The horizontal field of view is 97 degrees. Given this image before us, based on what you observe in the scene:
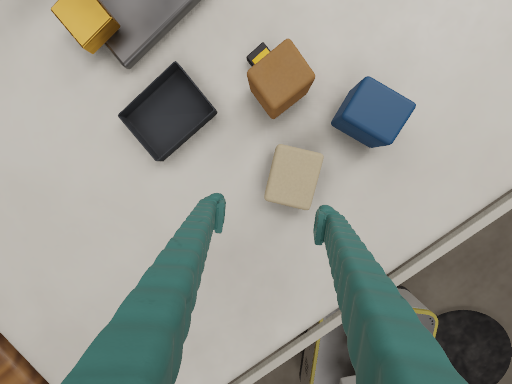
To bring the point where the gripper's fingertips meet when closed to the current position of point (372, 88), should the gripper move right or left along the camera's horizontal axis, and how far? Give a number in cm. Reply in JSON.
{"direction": "right", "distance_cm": 17.3}

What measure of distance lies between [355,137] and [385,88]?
0.313 ft

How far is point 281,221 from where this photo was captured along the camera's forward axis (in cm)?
48.6

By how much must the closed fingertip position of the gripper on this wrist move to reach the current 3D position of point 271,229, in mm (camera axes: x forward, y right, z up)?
(189, 16, -48)

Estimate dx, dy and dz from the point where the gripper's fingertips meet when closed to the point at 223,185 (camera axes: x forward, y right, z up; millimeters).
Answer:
(183, -88, 47)

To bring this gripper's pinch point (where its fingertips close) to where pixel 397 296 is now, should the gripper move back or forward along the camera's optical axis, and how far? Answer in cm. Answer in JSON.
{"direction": "back", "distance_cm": 19.7}

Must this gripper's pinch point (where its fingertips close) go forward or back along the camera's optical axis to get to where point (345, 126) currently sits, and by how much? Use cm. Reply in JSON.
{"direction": "forward", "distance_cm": 10.9}

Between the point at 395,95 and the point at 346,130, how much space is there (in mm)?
91

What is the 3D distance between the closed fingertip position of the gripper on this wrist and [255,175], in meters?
0.190

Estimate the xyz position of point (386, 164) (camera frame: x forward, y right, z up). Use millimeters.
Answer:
(460, 266, 56)

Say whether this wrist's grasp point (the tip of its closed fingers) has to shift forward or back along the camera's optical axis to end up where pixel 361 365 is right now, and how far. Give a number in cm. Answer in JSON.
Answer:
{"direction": "back", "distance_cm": 21.6}

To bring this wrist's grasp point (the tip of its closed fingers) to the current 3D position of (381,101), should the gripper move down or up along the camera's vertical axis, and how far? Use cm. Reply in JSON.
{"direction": "up", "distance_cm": 18.2}

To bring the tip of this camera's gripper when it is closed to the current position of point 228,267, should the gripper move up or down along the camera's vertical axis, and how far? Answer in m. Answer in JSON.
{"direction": "down", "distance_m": 0.136}

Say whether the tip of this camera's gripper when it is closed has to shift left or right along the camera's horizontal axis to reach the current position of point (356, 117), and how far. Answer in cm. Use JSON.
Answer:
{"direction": "right", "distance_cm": 15.0}

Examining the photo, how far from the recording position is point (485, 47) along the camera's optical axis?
42.5cm

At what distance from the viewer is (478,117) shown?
44.0 cm

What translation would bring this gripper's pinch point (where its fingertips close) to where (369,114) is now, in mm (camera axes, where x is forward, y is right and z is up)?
(74, 171, 162)

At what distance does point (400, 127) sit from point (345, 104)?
0.321 ft

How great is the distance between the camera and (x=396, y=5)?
424mm

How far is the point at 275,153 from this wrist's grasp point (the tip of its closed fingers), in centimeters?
15.5
